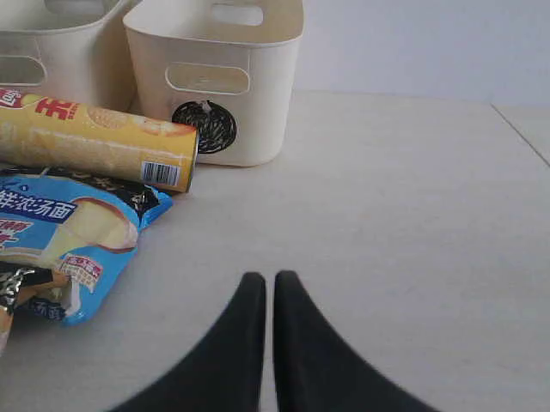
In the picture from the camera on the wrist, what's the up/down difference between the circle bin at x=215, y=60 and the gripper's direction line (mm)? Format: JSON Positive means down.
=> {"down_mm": -45}
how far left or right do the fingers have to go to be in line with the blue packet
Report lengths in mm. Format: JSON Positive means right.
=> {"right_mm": -149}
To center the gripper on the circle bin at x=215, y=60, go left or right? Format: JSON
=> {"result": "left"}
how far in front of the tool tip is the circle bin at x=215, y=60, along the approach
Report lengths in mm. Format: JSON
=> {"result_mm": 311}
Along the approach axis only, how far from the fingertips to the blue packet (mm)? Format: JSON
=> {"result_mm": 195}
